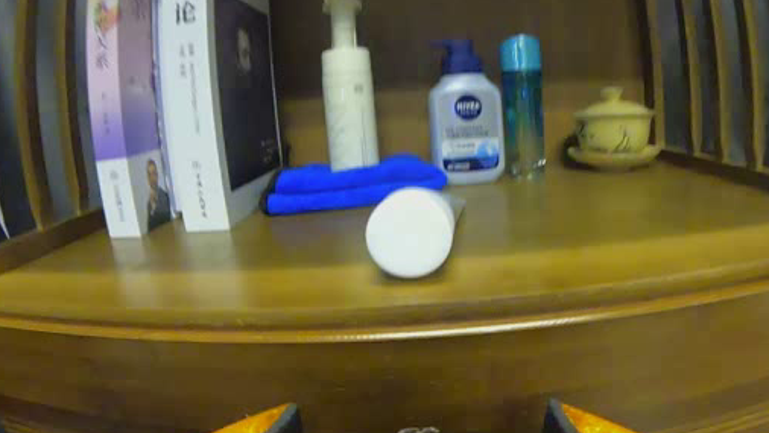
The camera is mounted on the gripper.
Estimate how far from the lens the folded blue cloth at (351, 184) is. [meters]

Approximately 0.359 meters.

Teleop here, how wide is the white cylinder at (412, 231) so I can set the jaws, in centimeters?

Approximately 3.7 centimeters.

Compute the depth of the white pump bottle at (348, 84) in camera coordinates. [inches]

Approximately 15.5 inches.

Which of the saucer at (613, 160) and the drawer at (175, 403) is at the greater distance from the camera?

The saucer.

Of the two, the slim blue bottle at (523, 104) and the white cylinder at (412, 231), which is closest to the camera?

The white cylinder.

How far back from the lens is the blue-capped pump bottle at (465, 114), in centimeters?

Approximately 39.8 centimeters.

